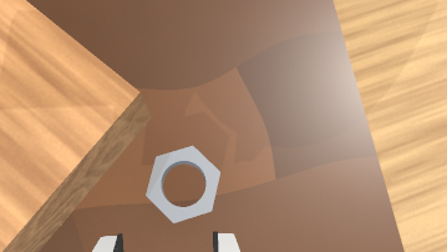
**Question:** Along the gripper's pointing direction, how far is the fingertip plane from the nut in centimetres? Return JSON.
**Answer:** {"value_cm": 2.2}

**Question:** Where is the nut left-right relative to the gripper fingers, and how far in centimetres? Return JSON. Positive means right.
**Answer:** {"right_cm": -0.2}

